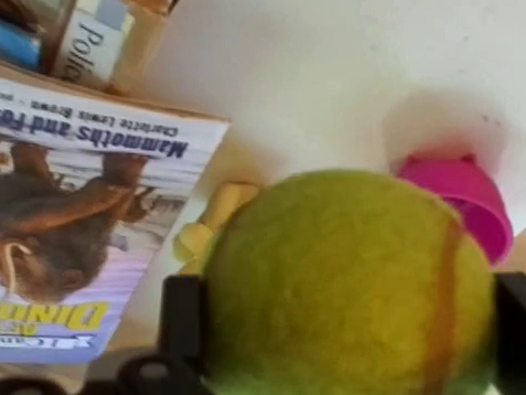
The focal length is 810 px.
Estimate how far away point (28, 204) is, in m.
0.355
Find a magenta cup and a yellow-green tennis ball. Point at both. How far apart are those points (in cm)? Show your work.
Magenta cup: pixel (453, 178), depth ≈ 34.7 cm
Yellow-green tennis ball: pixel (351, 283), depth ≈ 14.1 cm
Offset in the image plane ≈ 8.7 cm
Depth offset = 34.7 - 14.1 = 20.6 cm
Straight-line distance = √(offset in the image plane² + depth offset²) = √(8.7² + 20.6²) = 22.4 cm
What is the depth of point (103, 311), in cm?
44.5
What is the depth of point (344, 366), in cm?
13.8
